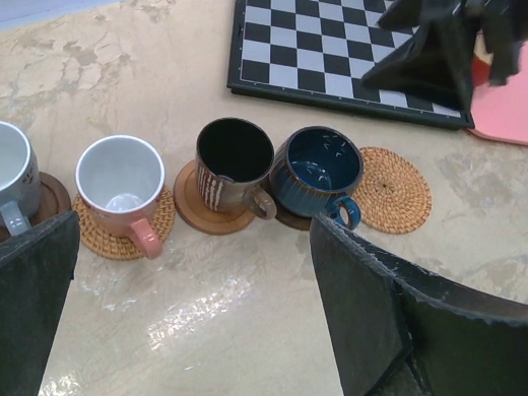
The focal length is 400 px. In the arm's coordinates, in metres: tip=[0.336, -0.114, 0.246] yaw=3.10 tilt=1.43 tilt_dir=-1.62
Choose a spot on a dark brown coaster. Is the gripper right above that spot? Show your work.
Dark brown coaster: pixel (210, 221)
Spot straight below the gripper: (175, 334)
Offset right in the picture: about 0.029 m
Offset up in the picture: about 0.102 m
Picture right, in the arm's axes = (cos(yaw), sin(yaw)) = (cos(3.10), sin(3.10)) = (-0.999, 0.042)
Picture up, in the arm's axes = (-sin(yaw), cos(yaw)) = (-0.042, -0.999)
Move = offset right * picture right + offset up * picture up = 0.029 * (-0.999, 0.042) + 0.102 * (-0.042, -0.999) = (-0.033, -0.101) m
Target = tip + move = (0.336, -0.114) + (-0.033, -0.101) = (0.303, -0.215) m
Length of the move = sqrt((-0.033)^2 + (-0.101)^2) = 0.106 m
Lined up (within 0.02 m)? 0.106 >= 0.02, so no
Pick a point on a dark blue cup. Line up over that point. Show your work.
Dark blue cup: pixel (316, 173)
Spot straight below the gripper: (175, 334)
Offset right in the picture: about 0.143 m
Offset up in the picture: about 0.163 m
Picture right, in the arm's axes = (cos(yaw), sin(yaw)) = (cos(3.10), sin(3.10)) = (-0.999, 0.042)
Picture up, in the arm's axes = (-sin(yaw), cos(yaw)) = (-0.042, -0.999)
Move = offset right * picture right + offset up * picture up = 0.143 * (-0.999, 0.042) + 0.163 * (-0.042, -0.999) = (-0.150, -0.157) m
Target = tip + move = (0.336, -0.114) + (-0.150, -0.157) = (0.186, -0.271) m
Length of the move = sqrt((-0.150)^2 + (-0.157)^2) = 0.217 m
Lined up to begin with (within 0.02 m)? 0.217 >= 0.02, so no
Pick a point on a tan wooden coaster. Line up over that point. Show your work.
Tan wooden coaster: pixel (393, 198)
Spot straight below the gripper: (175, 334)
Offset right in the picture: about 0.233 m
Offset up in the picture: about 0.142 m
Picture right, in the arm's axes = (cos(yaw), sin(yaw)) = (cos(3.10), sin(3.10)) = (-0.999, 0.042)
Picture up, in the arm's axes = (-sin(yaw), cos(yaw)) = (-0.042, -0.999)
Move = offset right * picture right + offset up * picture up = 0.233 * (-0.999, 0.042) + 0.142 * (-0.042, -0.999) = (-0.239, -0.132) m
Target = tip + move = (0.336, -0.114) + (-0.239, -0.132) = (0.097, -0.246) m
Length of the move = sqrt((-0.239)^2 + (-0.132)^2) = 0.273 m
Lined up to begin with (within 0.02 m)? 0.273 >= 0.02, so no
